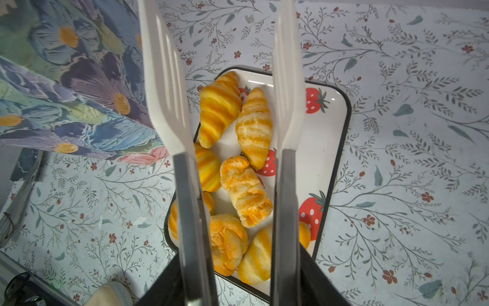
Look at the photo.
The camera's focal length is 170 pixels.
Measured left/right from the fingertips, the strawberry-print tray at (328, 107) sits 16 centimeters right.
Laterally, the croissant at (221, 103) lies away from the gripper tips by 3 centimeters left.
The distance from the camera to the strawberry-print tray comes out to 31 centimeters.
